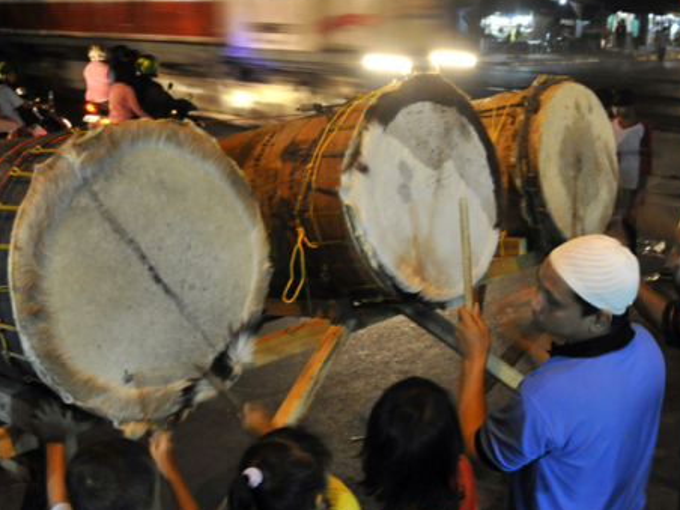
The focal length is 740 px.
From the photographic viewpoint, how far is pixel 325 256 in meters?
2.95

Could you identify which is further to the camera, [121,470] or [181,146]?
[181,146]

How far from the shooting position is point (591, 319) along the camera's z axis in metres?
1.90

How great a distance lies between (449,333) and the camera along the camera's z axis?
3.28 m

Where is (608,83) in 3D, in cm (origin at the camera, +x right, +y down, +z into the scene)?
(793, -509, 2262)

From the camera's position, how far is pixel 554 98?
154 inches

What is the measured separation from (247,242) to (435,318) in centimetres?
116

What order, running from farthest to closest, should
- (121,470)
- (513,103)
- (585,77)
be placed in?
(585,77), (513,103), (121,470)

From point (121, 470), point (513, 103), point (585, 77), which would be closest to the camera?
point (121, 470)

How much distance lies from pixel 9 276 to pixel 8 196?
30 centimetres

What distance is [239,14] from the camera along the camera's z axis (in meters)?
8.31

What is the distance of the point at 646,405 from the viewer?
1989 millimetres

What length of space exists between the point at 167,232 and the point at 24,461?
97 cm

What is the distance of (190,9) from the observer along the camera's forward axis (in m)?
8.98

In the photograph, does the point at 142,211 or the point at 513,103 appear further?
the point at 513,103

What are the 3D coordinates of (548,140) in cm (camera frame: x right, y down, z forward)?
(106, -58, 387)

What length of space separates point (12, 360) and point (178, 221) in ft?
2.00

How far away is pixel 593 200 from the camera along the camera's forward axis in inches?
169

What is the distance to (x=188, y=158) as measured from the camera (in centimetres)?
219

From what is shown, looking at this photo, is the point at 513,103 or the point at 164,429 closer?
the point at 164,429

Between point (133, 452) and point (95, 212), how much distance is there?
0.65 m

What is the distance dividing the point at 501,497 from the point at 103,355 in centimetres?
225

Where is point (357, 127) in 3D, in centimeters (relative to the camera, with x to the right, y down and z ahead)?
(6, -47, 273)
